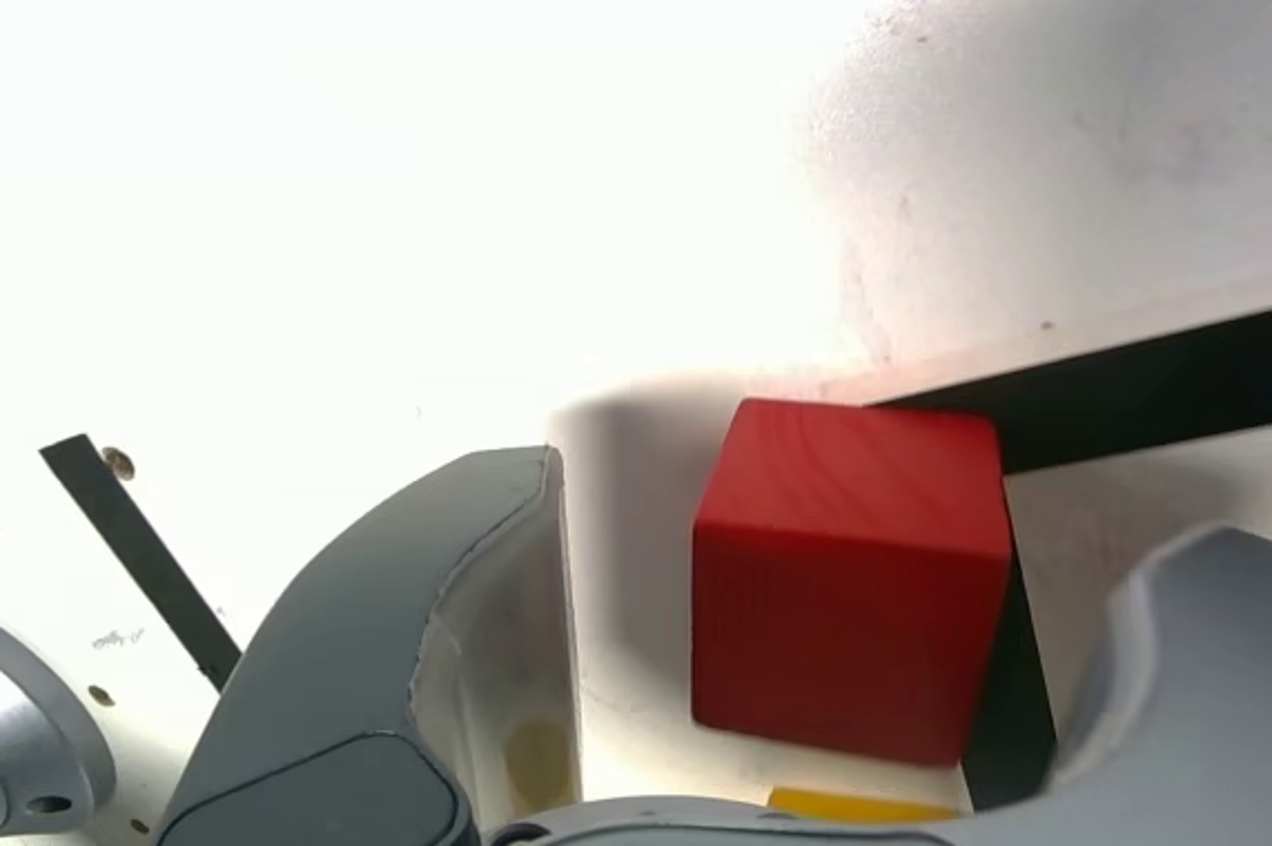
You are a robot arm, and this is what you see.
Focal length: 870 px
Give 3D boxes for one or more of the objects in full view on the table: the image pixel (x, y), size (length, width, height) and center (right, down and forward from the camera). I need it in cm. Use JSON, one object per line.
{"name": "red cube", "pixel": [852, 566], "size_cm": [3.8, 3.2, 4.8], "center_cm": [3.1, 2.0, 13.4]}

